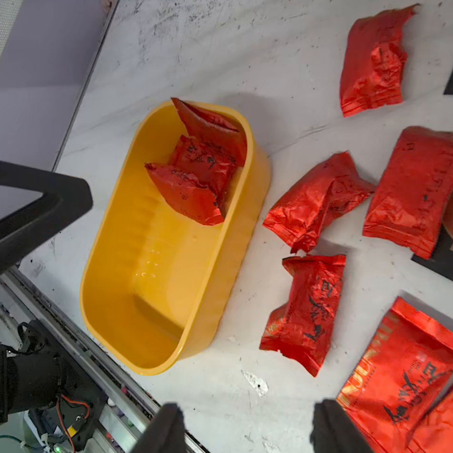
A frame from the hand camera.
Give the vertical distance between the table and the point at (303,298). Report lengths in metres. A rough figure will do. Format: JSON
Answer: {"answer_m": 0.03}
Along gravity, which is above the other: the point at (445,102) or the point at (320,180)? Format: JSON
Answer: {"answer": "point at (320,180)"}
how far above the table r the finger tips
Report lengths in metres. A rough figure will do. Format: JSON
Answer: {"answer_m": 0.20}
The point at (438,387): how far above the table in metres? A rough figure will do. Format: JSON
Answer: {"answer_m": 0.02}
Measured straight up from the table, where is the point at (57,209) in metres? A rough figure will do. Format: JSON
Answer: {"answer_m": 0.20}
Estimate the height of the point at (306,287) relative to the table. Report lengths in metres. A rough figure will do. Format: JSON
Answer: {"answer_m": 0.03}
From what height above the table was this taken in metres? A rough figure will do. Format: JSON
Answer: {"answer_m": 0.29}
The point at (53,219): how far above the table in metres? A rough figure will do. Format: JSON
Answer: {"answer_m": 0.20}
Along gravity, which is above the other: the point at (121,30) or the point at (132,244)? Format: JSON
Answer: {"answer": "point at (132,244)"}
